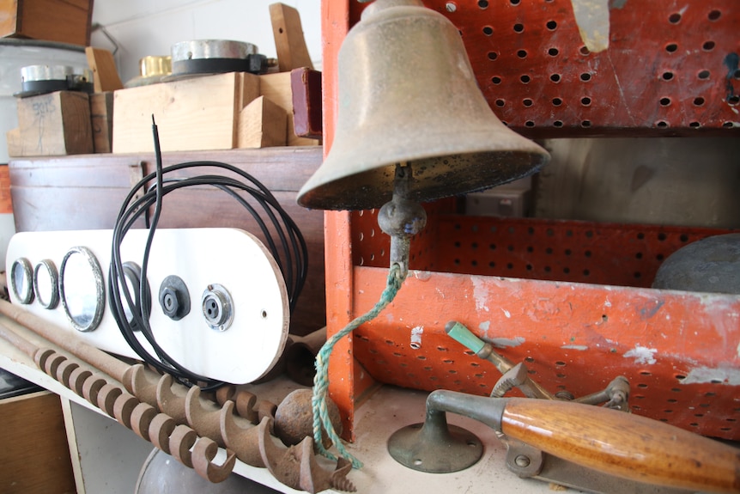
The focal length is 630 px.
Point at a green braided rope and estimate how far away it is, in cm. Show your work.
Position in the image: (324, 370)
Opposite edges: (316, 446), (395, 264)
Span in pixels = √((395 - 316)² + (446 - 264)²) = 198 px
Real span ≈ 18.8 cm
Depth = focal length × real span / span in pixels = 630 × 18.8 / 198 = 59.8 cm
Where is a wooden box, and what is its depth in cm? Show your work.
Position in the image: (52, 125)
Opposite edges: (8, 138), (89, 115)
Span in pixels = √((89 - 8)² + (138 - 115)²) = 84 px
Real span ≈ 17.3 cm
Depth = focal length × real span / span in pixels = 630 × 17.3 / 84 = 129.8 cm
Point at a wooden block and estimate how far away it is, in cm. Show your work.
Position in the image: (178, 115)
Opposite edges: (113, 124), (240, 103)
Span in pixels = √((240 - 113)² + (124 - 103)²) = 129 px
Real span ≈ 21.9 cm
Depth = focal length × real span / span in pixels = 630 × 21.9 / 129 = 107.0 cm
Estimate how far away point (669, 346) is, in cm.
55.9
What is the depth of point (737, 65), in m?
0.566
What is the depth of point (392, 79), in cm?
51.8
